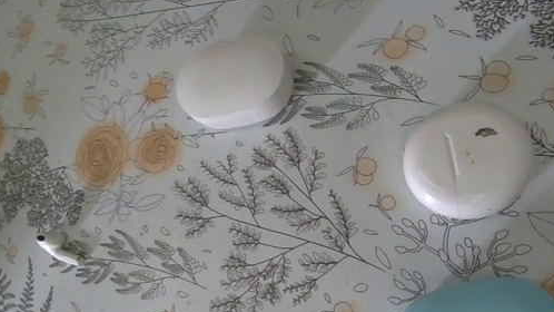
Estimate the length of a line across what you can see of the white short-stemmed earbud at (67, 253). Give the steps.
True size ≈ 3.0 cm
Edges: (43, 233), (82, 265)
Size in the image = √((82 - 43)² + (265 - 233)²) = 50 px
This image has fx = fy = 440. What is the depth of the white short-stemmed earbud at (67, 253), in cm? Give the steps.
Distance = focal length × true size / size in the image = 440 × 3.0 / 50 = 26.4 cm
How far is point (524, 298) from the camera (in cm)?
15.6
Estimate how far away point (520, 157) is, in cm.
16.7
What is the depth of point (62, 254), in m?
0.27
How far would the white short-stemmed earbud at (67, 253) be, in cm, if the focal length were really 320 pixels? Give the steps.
Distance = focal length × true size / size in the image = 320 × 3.0 / 50 = 19.2 cm
